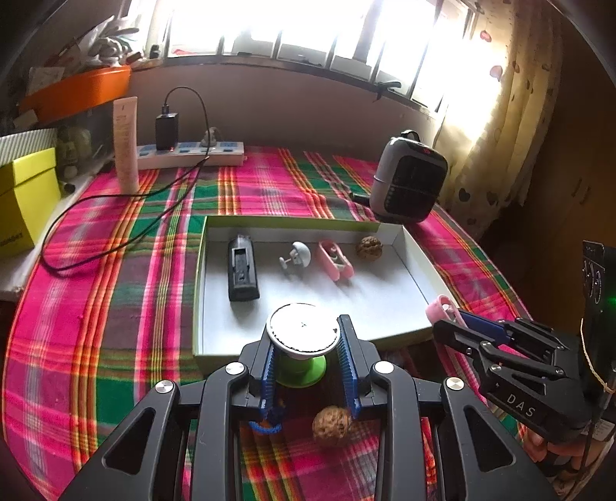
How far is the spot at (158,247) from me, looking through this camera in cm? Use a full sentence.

From the viewpoint of this photo, the spot at (158,247) is 22.0 centimeters away.

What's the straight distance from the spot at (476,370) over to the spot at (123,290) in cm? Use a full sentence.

The segment joining the spot at (476,370) and the spot at (123,290) has a length of 29.4 centimeters.

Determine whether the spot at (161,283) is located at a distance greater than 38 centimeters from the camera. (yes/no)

No

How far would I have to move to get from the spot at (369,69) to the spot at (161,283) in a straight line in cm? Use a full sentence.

The spot at (369,69) and the spot at (161,283) sit about 70.8 centimeters from each other.

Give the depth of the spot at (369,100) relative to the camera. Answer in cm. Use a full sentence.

The z-distance from the camera to the spot at (369,100) is 53.8 centimeters.

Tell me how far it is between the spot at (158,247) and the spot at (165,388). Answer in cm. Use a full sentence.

The distance from the spot at (158,247) to the spot at (165,388) is 20.1 centimeters.

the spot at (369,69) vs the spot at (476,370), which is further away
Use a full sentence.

Looking at the spot at (369,69) and the spot at (476,370), the one further back is the spot at (369,69).

